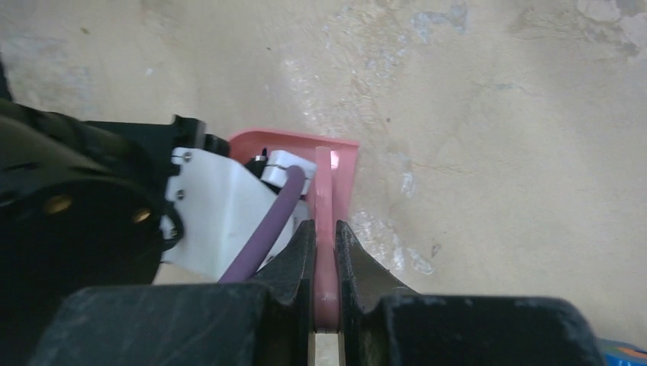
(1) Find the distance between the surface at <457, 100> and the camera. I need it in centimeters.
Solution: The surface at <457, 100> has a depth from the camera of 32.2 cm.
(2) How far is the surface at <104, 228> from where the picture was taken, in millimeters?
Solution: Measured from the camera, the surface at <104, 228> is 80 mm away.
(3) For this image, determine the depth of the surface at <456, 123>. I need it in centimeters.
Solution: The distance between the lens and the surface at <456, 123> is 32.0 cm.
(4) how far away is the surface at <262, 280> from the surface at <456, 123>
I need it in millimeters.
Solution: Going straight from the surface at <456, 123> to the surface at <262, 280> covers 288 mm.
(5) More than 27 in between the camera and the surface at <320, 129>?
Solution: nope
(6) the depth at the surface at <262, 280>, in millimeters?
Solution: The surface at <262, 280> has a depth from the camera of 83 mm.
